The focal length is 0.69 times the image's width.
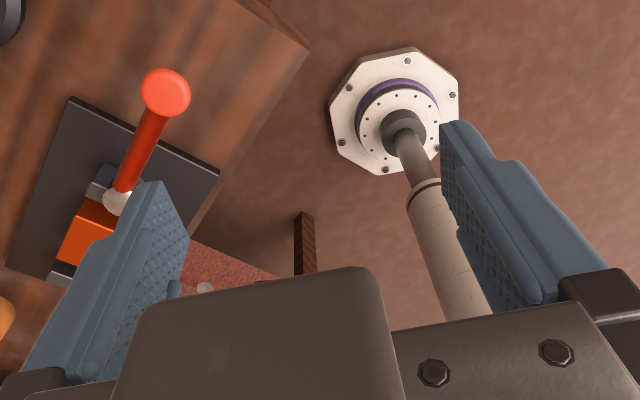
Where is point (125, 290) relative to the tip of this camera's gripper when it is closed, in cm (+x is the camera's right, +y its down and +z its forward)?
(-4.4, 2.8, -4.6)

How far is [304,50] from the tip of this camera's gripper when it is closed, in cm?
24.0

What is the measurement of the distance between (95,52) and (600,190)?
1596 millimetres

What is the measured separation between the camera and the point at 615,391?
5.9 centimetres

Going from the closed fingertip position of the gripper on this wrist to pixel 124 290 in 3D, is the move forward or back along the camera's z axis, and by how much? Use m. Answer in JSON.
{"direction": "back", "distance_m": 0.046}

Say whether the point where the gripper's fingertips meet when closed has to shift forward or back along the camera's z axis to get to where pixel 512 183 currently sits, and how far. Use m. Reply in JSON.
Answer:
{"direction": "back", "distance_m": 0.046}

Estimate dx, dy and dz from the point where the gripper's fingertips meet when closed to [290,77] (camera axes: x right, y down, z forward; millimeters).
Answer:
(-20, -99, 221)

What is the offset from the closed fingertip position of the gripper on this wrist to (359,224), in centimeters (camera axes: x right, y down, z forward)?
(14.0, 8.9, 136.1)

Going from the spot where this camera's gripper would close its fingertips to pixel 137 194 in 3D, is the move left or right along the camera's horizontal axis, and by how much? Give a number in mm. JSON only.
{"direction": "left", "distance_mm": 55}

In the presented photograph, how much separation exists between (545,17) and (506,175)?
4.155 ft

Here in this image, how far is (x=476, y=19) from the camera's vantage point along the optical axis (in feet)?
3.787

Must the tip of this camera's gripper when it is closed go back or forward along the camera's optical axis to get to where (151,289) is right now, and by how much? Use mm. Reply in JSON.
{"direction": "back", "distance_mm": 29}

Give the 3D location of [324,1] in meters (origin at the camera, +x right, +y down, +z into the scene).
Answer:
(0.011, -0.495, 1.110)

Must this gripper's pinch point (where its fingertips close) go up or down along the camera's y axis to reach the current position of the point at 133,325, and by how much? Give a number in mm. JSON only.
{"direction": "down", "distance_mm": 38}

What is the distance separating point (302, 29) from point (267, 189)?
1.654 ft

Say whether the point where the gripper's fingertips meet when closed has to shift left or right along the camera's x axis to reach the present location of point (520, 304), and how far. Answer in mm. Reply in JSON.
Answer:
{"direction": "right", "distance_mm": 50}

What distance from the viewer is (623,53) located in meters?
1.227

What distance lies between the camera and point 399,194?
57.36 inches

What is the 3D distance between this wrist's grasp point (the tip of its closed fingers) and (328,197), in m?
1.291

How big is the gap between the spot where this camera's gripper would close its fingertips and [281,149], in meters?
1.196
